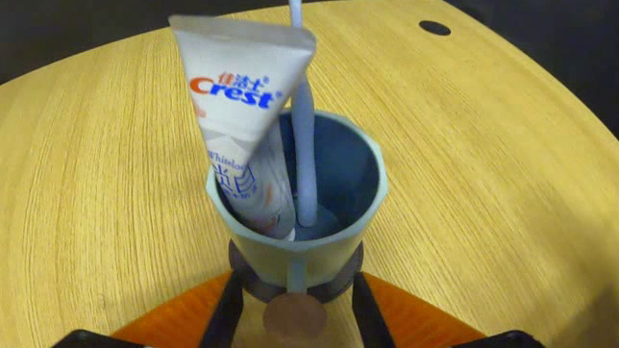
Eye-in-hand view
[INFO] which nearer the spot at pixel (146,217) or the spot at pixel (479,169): the spot at pixel (146,217)
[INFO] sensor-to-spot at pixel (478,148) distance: 27.3 cm
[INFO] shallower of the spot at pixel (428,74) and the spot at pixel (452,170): the spot at pixel (452,170)
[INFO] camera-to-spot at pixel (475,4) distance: 46.6 cm
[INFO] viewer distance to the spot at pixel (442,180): 25.1 cm
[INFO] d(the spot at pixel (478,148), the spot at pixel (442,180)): 6.6 cm
